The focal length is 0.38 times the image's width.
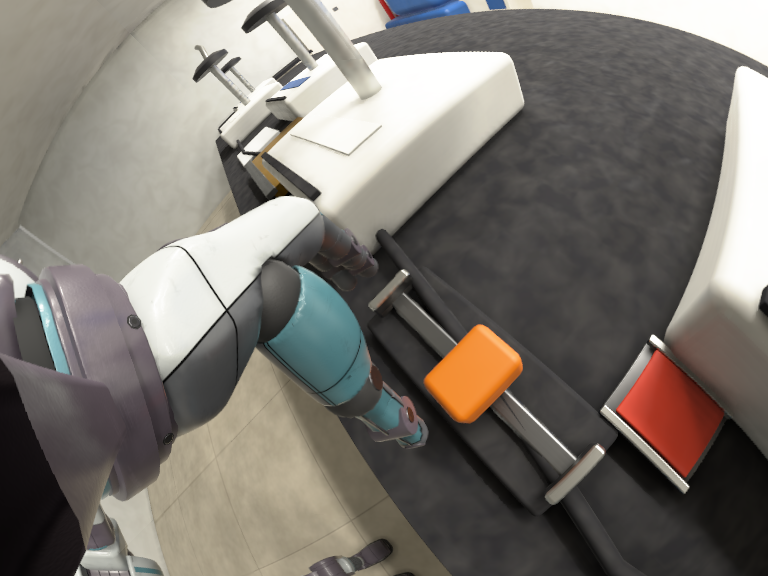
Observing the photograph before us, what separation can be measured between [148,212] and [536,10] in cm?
529.8

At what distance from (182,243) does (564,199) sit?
0.49 meters

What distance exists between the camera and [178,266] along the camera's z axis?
65 millimetres

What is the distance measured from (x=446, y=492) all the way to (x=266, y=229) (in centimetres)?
36.1

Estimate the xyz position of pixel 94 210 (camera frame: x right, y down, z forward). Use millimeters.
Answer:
(-4592, -1229, 2880)

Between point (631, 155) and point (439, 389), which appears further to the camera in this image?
point (631, 155)

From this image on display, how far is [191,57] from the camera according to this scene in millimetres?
2629

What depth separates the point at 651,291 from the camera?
27.0cm

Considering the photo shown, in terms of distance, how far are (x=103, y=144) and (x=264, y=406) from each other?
14.871ft

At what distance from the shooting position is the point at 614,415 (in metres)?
0.22

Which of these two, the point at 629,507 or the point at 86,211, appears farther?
the point at 86,211

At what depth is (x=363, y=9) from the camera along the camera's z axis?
3246 mm

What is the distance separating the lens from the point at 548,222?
0.40m

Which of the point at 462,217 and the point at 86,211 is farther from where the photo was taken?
the point at 86,211

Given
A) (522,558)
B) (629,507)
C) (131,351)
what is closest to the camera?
(131,351)

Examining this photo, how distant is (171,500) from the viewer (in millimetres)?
1729

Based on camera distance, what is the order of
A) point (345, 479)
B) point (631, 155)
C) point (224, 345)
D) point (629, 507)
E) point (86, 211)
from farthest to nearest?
1. point (86, 211)
2. point (345, 479)
3. point (631, 155)
4. point (629, 507)
5. point (224, 345)

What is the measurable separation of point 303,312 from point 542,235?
1.339 ft

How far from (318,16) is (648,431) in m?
0.83

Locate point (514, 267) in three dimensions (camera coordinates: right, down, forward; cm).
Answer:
(18.9, -3.0, 39.4)

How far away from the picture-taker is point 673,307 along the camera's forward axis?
244 millimetres

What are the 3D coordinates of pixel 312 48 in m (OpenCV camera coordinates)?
(-1.102, -3.692, 3.346)

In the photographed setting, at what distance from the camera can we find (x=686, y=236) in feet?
0.85
